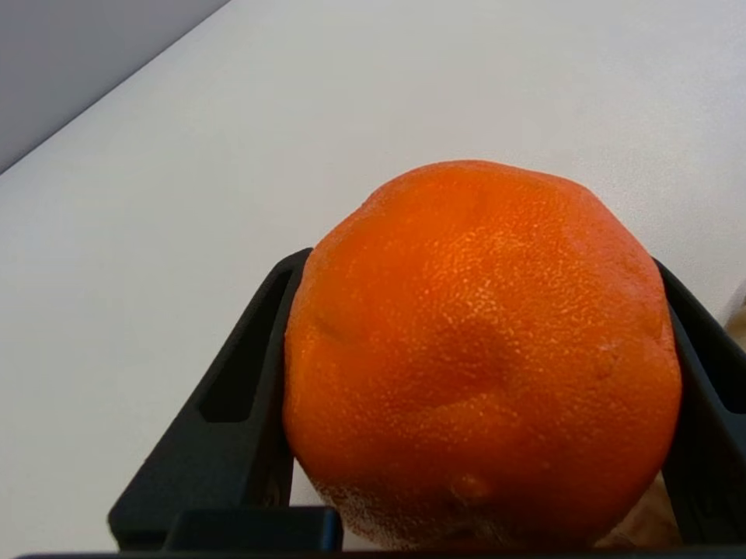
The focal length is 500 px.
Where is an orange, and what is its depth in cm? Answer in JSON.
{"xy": [482, 381], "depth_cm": 6.6}
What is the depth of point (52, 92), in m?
0.174
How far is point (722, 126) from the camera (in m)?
0.170
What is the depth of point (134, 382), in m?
0.149
